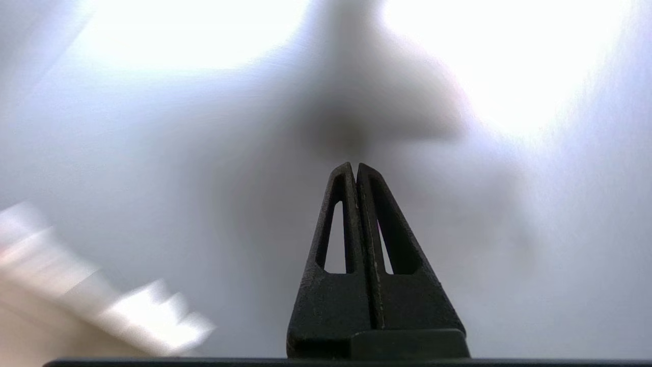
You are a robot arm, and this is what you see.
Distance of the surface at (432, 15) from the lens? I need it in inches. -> It's roughly 5.6 in from the lens.
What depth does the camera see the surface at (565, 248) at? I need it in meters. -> Maybe 0.206 m.
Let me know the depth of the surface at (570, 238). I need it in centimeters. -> 20.2 cm, roughly.
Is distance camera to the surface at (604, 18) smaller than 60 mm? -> no
